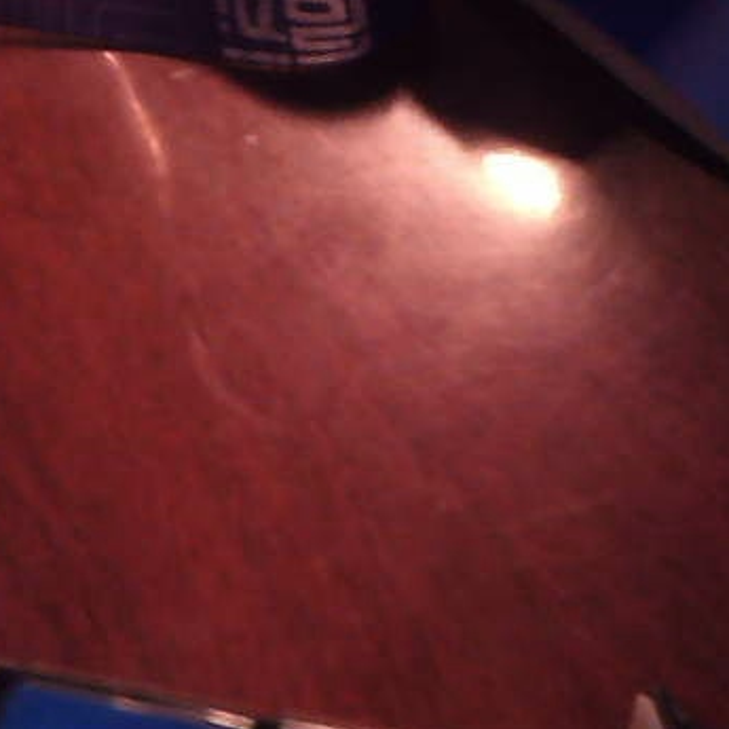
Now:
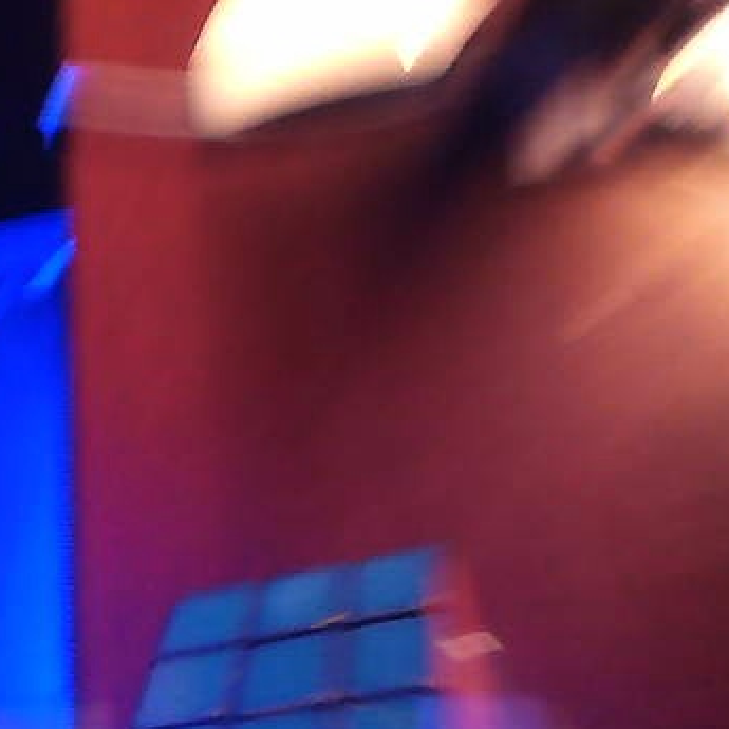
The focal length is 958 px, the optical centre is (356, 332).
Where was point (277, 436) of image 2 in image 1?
out of view
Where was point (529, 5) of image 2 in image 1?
out of view
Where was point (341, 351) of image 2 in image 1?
out of view
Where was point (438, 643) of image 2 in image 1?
moved
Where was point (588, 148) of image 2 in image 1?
out of view
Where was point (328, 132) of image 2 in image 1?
out of view
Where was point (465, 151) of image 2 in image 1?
out of view
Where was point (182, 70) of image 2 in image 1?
out of view
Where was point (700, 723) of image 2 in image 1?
out of view
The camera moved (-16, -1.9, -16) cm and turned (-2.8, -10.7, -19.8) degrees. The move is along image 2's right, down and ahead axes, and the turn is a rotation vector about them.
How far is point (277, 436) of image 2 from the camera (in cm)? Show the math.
In image 1: out of view, so can't triangulate
Depth ~ 32.8 cm
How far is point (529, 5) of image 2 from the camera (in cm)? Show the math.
In image 1: out of view, so can't triangulate
Depth ~ 38.3 cm
